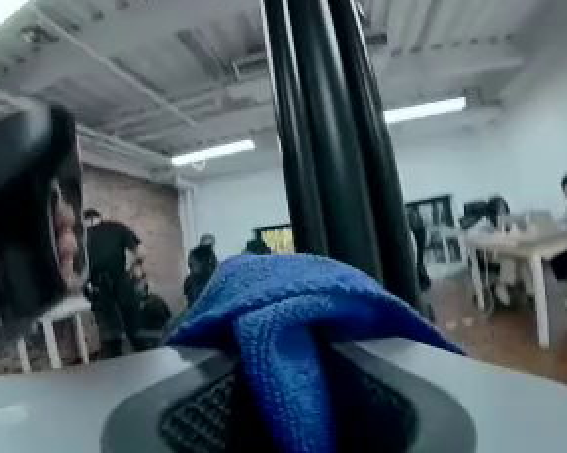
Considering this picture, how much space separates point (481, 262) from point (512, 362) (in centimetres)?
148.2

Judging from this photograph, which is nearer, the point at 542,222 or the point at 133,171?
the point at 542,222

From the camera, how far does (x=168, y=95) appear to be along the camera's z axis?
10.597ft

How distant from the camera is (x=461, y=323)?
269.3cm

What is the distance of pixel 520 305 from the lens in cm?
258.4

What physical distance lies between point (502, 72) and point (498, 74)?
119mm

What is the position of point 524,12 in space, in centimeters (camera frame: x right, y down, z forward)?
(260.1, -220.4, 211.1)

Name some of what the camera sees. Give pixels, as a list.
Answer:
- pole (317,74)
- cloth (287,362)

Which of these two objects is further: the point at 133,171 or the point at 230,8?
the point at 133,171

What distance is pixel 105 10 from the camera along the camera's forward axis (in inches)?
69.21

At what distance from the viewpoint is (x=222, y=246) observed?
549.7 centimetres

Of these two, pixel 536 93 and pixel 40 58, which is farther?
pixel 536 93

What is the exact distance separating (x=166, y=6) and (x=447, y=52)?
307.2cm

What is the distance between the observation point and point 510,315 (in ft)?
8.053

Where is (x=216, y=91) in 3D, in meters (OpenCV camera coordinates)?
(-0.716, -1.377, 2.864)

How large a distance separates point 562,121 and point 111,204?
5824 mm

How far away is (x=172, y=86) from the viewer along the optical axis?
304.6 centimetres

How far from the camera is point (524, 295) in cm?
258.8
